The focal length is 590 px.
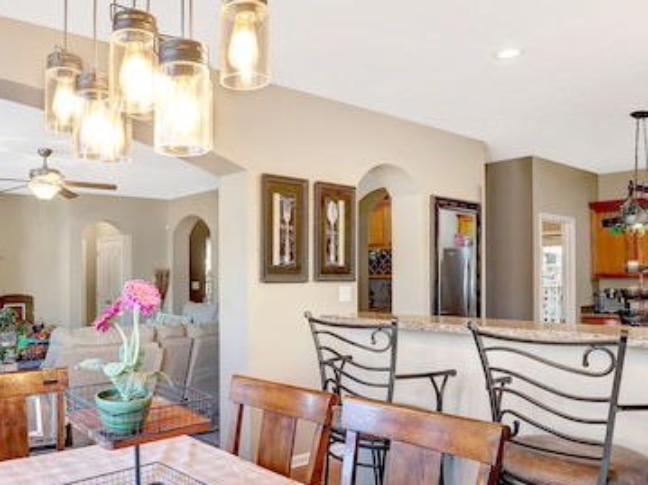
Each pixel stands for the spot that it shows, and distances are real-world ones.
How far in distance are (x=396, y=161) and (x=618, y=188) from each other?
3.82 meters

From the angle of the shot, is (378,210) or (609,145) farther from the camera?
(378,210)

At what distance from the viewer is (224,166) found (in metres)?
3.82

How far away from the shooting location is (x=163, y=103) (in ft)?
4.75

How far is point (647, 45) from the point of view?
145 inches

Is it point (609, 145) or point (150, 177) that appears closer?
point (609, 145)

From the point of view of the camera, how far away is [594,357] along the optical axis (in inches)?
97.3

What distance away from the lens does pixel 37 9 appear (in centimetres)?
276

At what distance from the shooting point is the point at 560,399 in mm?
2496

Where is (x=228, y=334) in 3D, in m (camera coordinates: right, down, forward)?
(-0.64, 0.62, 3.88)

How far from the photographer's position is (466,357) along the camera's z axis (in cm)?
281

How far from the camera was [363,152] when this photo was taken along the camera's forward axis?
4.64 m

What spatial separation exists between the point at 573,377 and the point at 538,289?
4.10 m

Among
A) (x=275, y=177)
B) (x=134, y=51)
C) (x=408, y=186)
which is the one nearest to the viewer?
(x=134, y=51)

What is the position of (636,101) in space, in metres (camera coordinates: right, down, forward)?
(2.20, -0.99, 4.73)

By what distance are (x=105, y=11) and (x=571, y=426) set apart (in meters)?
2.78

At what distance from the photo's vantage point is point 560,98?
4584 millimetres

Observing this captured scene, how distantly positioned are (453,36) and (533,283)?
143 inches

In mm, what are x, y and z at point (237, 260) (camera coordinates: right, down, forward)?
(-578, 121, 3864)

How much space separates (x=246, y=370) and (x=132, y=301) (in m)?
2.50

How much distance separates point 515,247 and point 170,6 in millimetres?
4603

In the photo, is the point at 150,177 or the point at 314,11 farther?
the point at 150,177

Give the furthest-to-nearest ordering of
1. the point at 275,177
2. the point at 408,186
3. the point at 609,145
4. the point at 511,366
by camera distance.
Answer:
the point at 609,145 → the point at 408,186 → the point at 275,177 → the point at 511,366
